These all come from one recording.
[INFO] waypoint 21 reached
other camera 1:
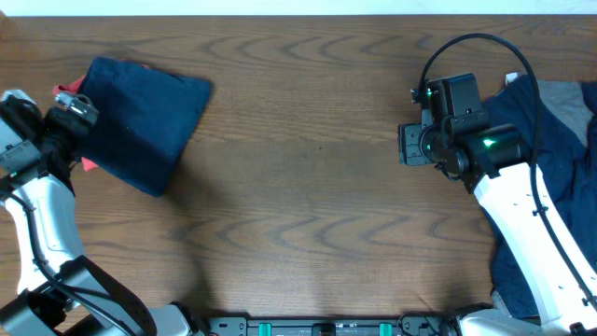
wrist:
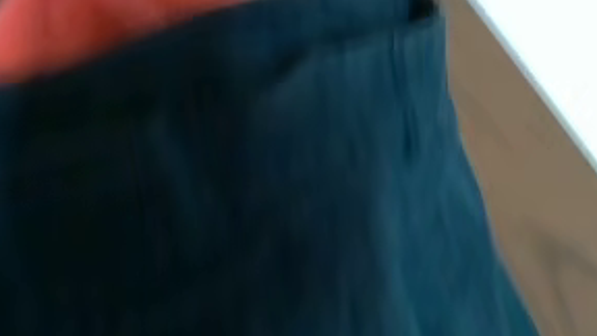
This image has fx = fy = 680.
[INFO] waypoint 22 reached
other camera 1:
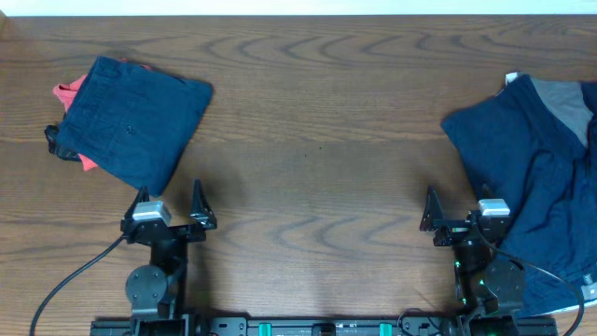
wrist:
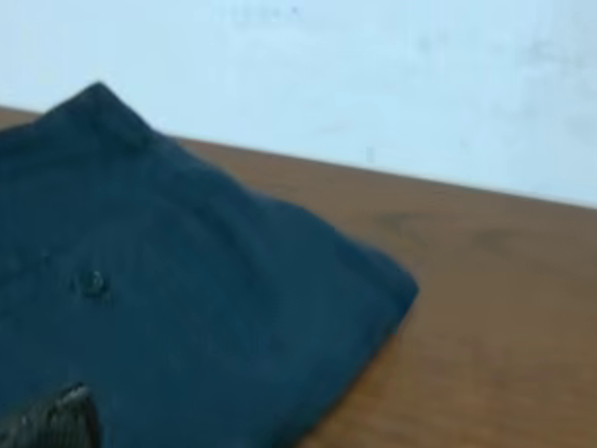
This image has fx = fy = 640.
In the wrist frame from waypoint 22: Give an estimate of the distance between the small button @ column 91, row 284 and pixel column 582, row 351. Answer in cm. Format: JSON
{"result_cm": 31.0}
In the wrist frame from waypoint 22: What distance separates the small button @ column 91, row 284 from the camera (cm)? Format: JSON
{"result_cm": 31.0}
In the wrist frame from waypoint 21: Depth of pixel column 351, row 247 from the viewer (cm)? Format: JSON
{"result_cm": 23.0}
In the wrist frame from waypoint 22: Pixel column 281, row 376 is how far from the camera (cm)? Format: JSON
{"result_cm": 32.0}
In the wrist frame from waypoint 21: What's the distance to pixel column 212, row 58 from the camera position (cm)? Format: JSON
{"result_cm": 21.4}
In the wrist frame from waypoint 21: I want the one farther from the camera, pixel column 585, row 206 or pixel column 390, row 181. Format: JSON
{"result": "pixel column 585, row 206"}
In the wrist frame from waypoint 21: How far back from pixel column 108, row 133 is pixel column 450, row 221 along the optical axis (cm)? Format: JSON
{"result_cm": 6.2}
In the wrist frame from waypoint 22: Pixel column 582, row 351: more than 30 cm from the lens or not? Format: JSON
{"result": true}
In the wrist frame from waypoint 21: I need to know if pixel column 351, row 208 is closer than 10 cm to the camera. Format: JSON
{"result": false}
